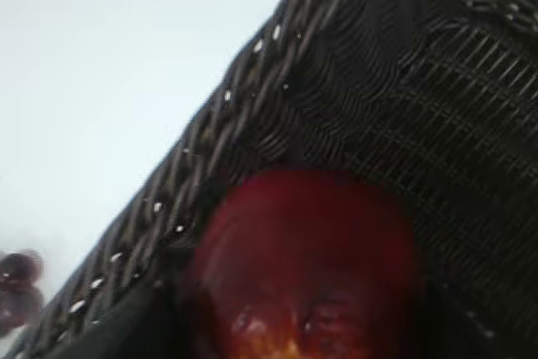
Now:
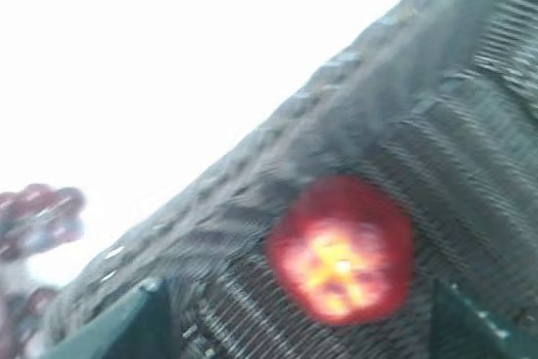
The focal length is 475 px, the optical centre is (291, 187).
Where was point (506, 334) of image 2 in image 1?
on the gripper
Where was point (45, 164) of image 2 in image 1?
out of view
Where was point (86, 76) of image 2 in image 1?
out of view
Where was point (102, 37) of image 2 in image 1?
out of view
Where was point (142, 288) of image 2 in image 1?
on the gripper
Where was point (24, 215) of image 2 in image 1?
out of view
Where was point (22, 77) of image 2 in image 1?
out of view
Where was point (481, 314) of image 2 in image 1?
on the gripper
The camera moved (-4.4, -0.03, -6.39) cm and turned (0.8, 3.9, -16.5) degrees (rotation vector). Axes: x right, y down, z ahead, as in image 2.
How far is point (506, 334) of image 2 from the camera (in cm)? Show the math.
In image 1: it moves with the camera, so can't triangulate
Depth by eye ~ 9.0 cm
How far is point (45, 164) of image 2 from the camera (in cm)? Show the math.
In image 1: out of view, so can't triangulate
Depth by eye ~ 29.0 cm
